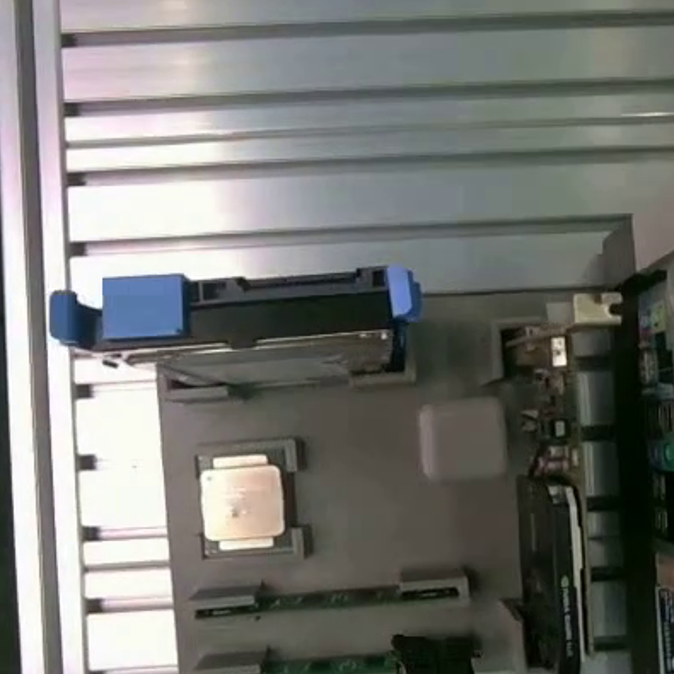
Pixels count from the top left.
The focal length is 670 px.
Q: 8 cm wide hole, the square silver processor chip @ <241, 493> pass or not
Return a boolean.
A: true
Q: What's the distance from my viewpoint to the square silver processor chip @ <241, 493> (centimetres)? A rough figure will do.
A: 35 cm
